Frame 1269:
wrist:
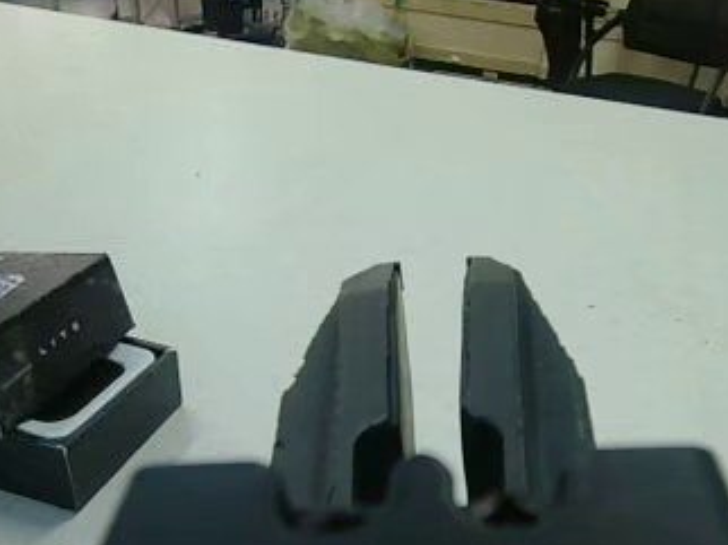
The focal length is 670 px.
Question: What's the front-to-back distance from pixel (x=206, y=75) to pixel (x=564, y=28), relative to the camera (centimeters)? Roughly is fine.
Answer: The extra depth of pixel (x=564, y=28) over pixel (x=206, y=75) is 179 cm.

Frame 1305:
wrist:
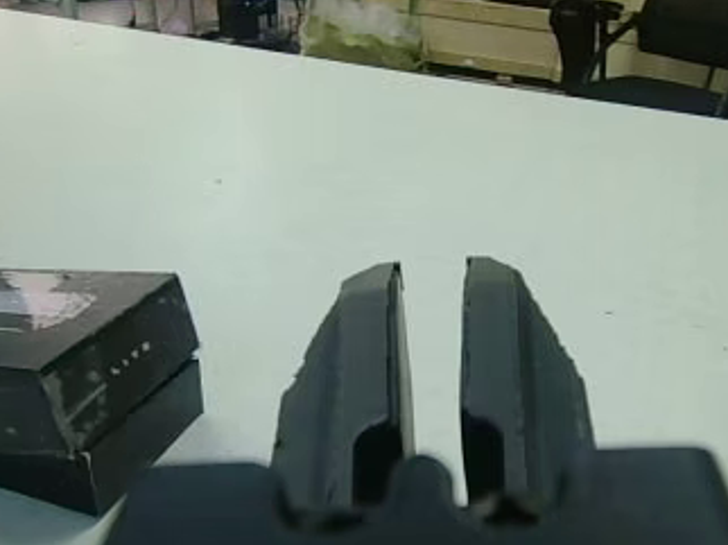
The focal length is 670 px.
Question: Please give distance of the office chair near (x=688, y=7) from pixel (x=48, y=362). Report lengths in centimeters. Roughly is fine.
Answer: Between the office chair near (x=688, y=7) and pixel (x=48, y=362), the distance is 263 cm.

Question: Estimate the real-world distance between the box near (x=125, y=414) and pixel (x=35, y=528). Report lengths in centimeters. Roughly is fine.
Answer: The segment joining the box near (x=125, y=414) and pixel (x=35, y=528) has a length of 3 cm.

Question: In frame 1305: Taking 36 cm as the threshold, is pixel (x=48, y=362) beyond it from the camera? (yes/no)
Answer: No.

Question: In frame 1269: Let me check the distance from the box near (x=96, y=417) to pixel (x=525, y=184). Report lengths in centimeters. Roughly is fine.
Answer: As the crow flies, the box near (x=96, y=417) to pixel (x=525, y=184) is 32 cm.

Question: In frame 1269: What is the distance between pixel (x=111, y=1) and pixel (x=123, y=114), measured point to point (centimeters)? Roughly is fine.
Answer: From pixel (x=111, y=1) to pixel (x=123, y=114) it is 408 cm.

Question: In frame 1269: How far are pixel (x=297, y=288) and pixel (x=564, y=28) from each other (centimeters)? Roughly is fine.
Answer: Taking depth into account, pixel (x=297, y=288) and pixel (x=564, y=28) are 244 cm apart.

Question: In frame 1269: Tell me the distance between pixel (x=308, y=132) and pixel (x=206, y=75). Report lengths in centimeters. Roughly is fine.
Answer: The 3D distance between pixel (x=308, y=132) and pixel (x=206, y=75) comes to 19 cm.

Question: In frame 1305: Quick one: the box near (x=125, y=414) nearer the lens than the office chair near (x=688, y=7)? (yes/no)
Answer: Yes.

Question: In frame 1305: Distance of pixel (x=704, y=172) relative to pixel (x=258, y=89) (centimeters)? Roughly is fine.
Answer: Straight-line distance, pixel (x=258, y=89) to pixel (x=704, y=172): 38 cm.

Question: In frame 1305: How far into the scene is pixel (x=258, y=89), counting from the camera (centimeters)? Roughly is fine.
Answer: Along the camera's viewing axis, pixel (x=258, y=89) is 62 cm out.

